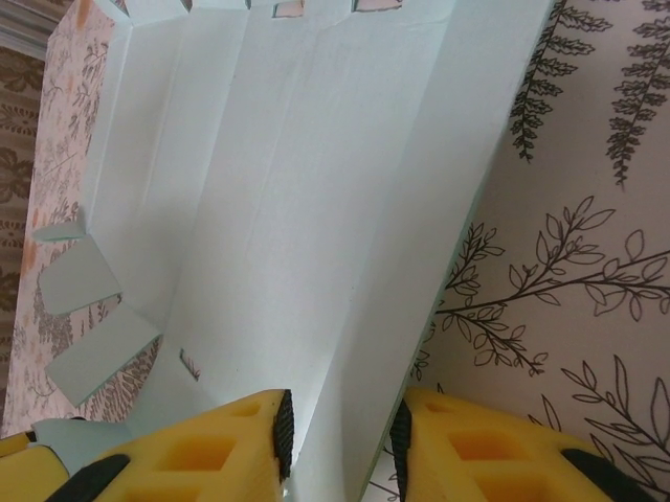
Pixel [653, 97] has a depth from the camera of 72 millimeters.
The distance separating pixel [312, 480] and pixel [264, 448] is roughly 56 millimeters.
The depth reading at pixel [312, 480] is 110 millimeters.
